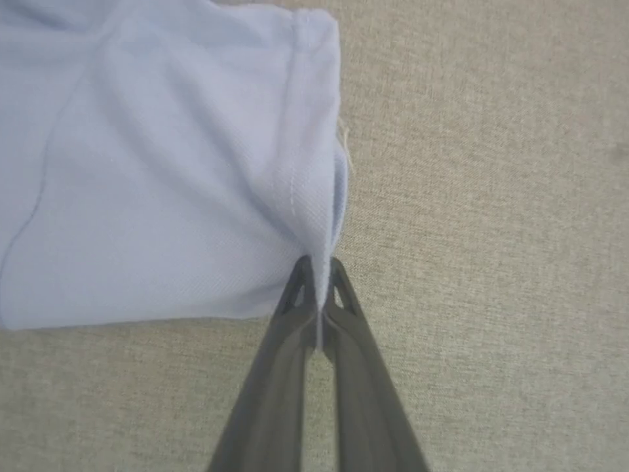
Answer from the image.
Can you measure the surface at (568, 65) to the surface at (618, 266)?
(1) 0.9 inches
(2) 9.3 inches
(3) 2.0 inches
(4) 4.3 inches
(4)
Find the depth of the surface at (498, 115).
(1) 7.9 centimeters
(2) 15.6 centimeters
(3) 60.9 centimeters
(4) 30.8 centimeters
(2)
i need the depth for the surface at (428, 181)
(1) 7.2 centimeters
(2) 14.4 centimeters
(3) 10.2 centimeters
(2)
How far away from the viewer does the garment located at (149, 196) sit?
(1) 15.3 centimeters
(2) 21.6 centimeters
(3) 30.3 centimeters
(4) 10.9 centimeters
(4)
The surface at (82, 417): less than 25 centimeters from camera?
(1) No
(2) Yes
(2)
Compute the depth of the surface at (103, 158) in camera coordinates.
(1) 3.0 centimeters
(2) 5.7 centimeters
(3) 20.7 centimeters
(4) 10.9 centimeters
(4)
